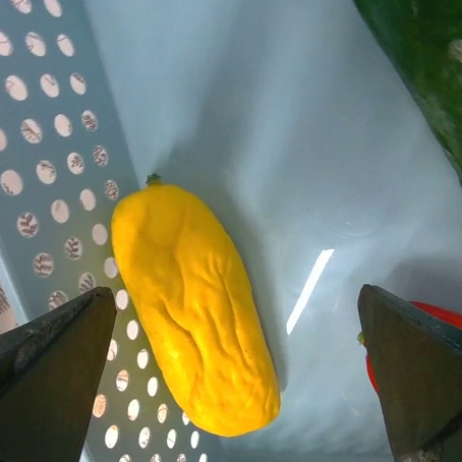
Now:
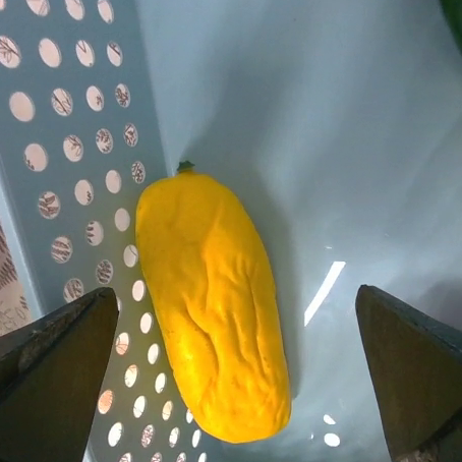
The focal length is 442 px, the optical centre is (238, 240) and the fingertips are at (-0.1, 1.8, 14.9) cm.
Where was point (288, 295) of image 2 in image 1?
[263, 287]
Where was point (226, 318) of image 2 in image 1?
[204, 314]
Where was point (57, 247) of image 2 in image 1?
[39, 263]
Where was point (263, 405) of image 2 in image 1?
[250, 396]
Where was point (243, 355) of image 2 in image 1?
[225, 349]
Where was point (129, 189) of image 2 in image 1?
[104, 206]
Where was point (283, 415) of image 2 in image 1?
[272, 405]
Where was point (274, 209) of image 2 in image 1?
[242, 210]
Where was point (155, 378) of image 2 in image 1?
[146, 382]
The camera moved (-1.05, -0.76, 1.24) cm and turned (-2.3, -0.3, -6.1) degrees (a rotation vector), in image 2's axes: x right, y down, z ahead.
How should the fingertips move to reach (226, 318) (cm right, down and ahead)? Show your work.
In image 1: (204, 314)
Lens distortion: small
Without the rotation = (204, 314) rotated by (2.3, 0.3, 6.1) degrees = (200, 292)
Disparity in x = 200 - 226 = -26 px
Pixels from centre = 200 - 238 = -38 px
Depth = (focal length * move right - pixels from centre * move ahead) / disparity = (442 * (-1.05) - (-38) * 1.24) / (-26) = (-464.1 - (-47.12)) / (-26) = -416.98 / (-26) = 16.0 cm
Right of the camera = (x - centre x) * depth / focal length = (226 - 238) * 16.0 / 442 = -0.4 cm
Down from the camera = (y - centre y) * depth / focal length = (318 - 240) * 16.0 / 442 = 2.8 cm
From the fingertips = (right, down, depth) - fingertips = (-0.4, 2.8, 16.0) - (-0.1, 1.8, 14.9) = (-0.3, 1.0, 1.1) cm
Is that point where the fingertips would close? maybe
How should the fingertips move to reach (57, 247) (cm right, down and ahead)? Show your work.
In image 1: (39, 263)
Lens distortion: small
Without the rotation = (39, 263) rotated by (2.3, 0.3, 6.1) degrees = (41, 224)
Disparity in y = 224 - 247 = -23 px
Pixels from centre = 224 - 240 = -16 px
Depth = (focal length * move down - pixels from centre * move ahead) / disparity = (442 * (-0.76) - (-16) * 1.24) / (-23) = (-335.92 - (-19.84)) / (-23) = -316.08 / (-23) = 13.7 cm
Right of the camera = (x - centre x) * depth / focal length = (57 - 238) * 13.7 / 442 = -5.6 cm
Down from the camera = (y - centre y) * depth / focal length = (247 - 240) * 13.7 / 442 = 0.2 cm
From the fingertips = (right, down, depth) - fingertips = (-5.6, 0.2, 13.7) - (-0.1, 1.8, 14.9) = (-5.5, -1.6, -1.2) cm
Is that point where the fingertips would close? no
